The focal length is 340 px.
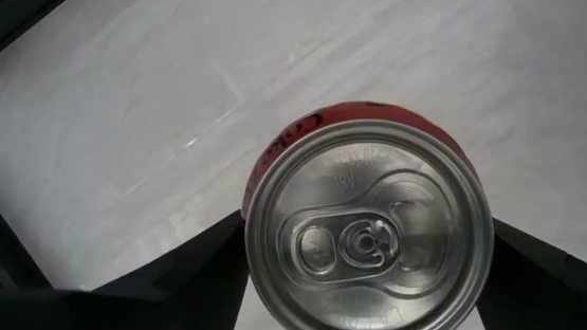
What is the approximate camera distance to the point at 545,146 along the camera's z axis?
183mm

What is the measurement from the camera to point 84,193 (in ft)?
0.700

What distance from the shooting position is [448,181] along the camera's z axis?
0.077 metres

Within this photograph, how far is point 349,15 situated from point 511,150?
0.386 feet

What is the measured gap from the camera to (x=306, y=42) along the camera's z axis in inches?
7.60

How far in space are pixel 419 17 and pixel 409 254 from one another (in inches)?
6.03

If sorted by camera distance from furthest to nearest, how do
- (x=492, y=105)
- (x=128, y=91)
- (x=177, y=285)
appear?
(x=128, y=91), (x=492, y=105), (x=177, y=285)

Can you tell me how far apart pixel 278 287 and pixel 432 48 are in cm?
16.0

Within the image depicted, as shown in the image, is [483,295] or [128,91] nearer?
[483,295]

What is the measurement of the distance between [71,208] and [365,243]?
20.4 cm

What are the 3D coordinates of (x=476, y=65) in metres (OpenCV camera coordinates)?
(0.101, -0.055, 0.184)

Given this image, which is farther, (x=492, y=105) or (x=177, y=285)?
(x=492, y=105)

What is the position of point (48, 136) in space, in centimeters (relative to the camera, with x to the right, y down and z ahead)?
(-14.9, -1.7, 21.3)

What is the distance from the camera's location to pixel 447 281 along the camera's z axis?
7.9 centimetres

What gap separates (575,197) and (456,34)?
0.113 metres

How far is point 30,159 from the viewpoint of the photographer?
216 mm

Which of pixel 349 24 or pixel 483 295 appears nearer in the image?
pixel 483 295

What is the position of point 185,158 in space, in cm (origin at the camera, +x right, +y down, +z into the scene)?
(-6.3, -0.4, 20.5)

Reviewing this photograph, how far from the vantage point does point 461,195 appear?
0.077m

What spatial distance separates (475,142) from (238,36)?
14.6cm

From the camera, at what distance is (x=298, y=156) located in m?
0.082

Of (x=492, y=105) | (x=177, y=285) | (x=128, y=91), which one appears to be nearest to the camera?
(x=177, y=285)

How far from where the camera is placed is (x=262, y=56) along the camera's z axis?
0.196 meters
